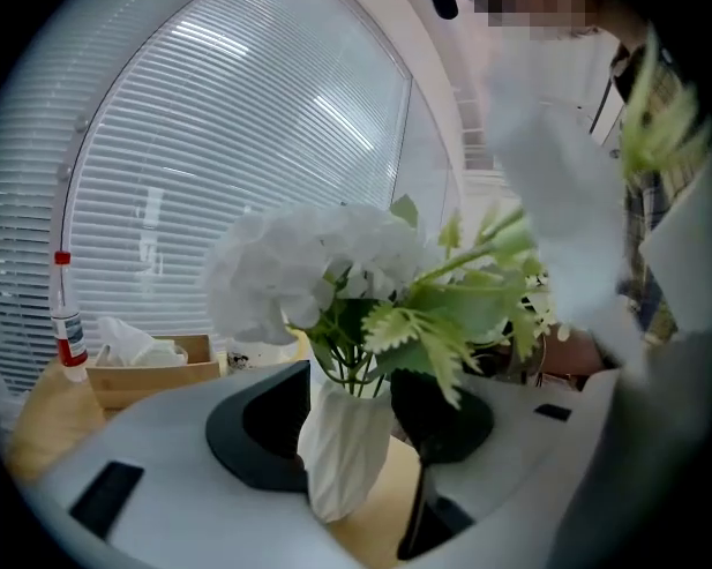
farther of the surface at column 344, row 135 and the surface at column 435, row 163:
the surface at column 435, row 163
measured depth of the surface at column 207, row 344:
30 centimeters
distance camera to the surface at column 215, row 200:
31 centimeters
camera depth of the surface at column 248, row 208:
38 centimeters
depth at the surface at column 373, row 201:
75 centimeters
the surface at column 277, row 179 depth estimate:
42 centimeters
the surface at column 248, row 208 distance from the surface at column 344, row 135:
46 centimeters
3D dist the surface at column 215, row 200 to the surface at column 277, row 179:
18 centimeters
